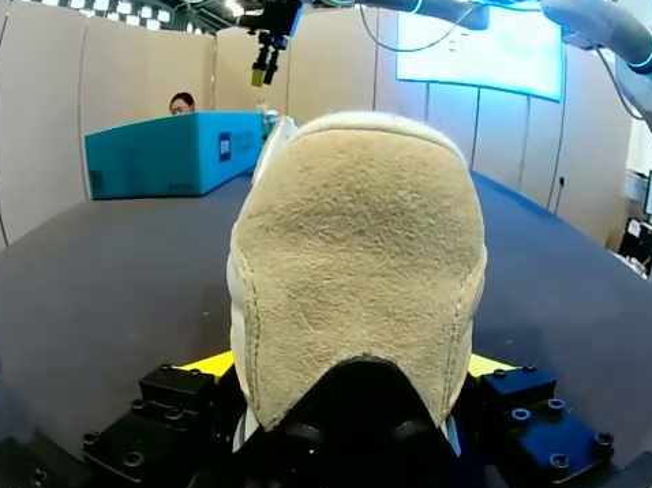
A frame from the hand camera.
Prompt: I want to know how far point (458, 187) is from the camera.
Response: It's 7.2cm away.

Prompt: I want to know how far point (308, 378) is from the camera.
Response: It's 7.1cm away.

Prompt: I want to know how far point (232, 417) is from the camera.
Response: It's 8.2cm away.

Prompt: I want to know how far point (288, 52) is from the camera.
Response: It's 212.3cm away.

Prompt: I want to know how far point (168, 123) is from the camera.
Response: It's 39.3cm away.

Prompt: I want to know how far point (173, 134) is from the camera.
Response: It's 40.1cm away.

